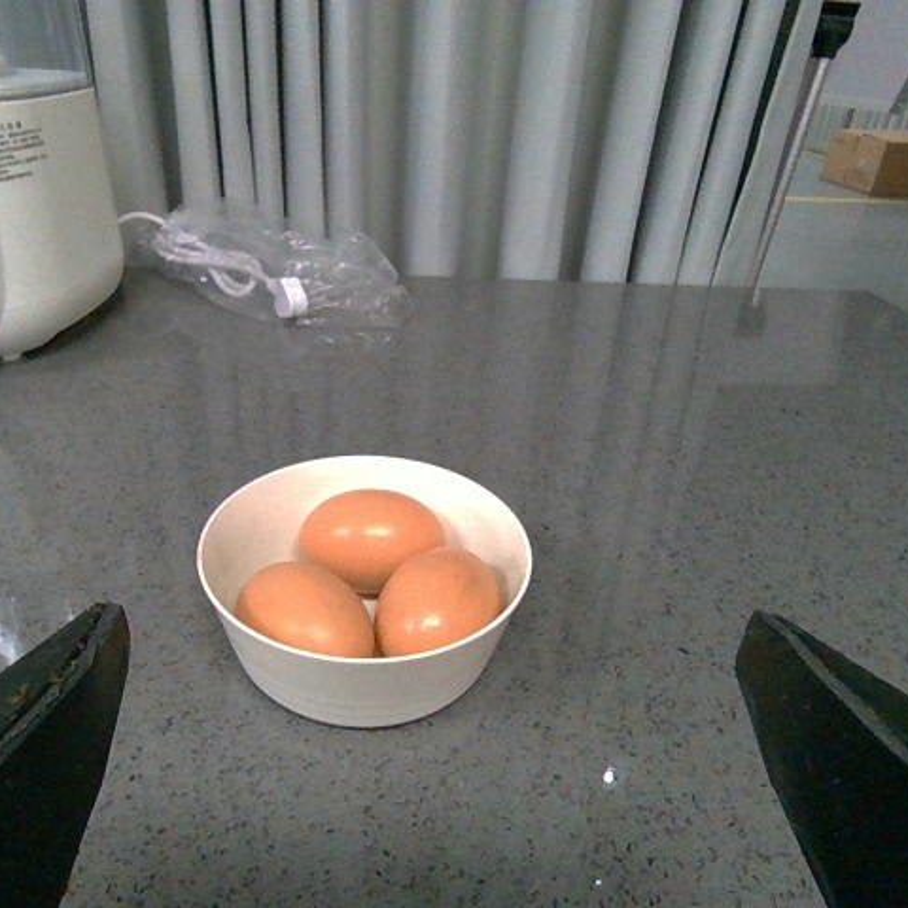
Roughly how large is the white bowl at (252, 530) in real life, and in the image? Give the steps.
True size ≈ 11.2 cm
Edge pixels: (216, 513), (492, 650)
Size in the image = √((492 - 216)² + (650 - 513)²) = 308 px
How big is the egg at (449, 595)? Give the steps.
True size ≈ 4.4 cm
Edge pixels: (377, 613), (498, 583)
Size in the image = √((498 - 377)² + (613 - 583)²) = 125 px
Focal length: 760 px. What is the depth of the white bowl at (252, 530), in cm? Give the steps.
Depth = focal length × true size / size in the image = 760 × 11.2 / 308 = 27.6 cm
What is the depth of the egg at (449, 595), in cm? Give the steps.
Depth = focal length × true size / size in the image = 760 × 4.4 / 125 = 26.8 cm
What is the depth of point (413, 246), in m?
0.720
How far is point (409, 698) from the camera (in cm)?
24.4
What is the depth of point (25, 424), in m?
0.441
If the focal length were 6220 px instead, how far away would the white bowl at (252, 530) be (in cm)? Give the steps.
Depth = focal length × true size / size in the image = 6220 × 11.2 / 308 = 226.2 cm
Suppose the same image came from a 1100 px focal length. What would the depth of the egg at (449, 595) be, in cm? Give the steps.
Depth = focal length × true size / size in the image = 1100 × 4.4 / 125 = 38.7 cm
